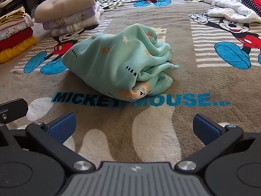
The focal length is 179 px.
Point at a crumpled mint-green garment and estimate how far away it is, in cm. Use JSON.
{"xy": [120, 63], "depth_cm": 28.2}
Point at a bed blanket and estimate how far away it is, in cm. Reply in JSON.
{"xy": [185, 126], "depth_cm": 27.0}
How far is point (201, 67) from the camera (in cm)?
37.6
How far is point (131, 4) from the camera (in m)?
0.84
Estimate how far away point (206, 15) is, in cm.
59.5
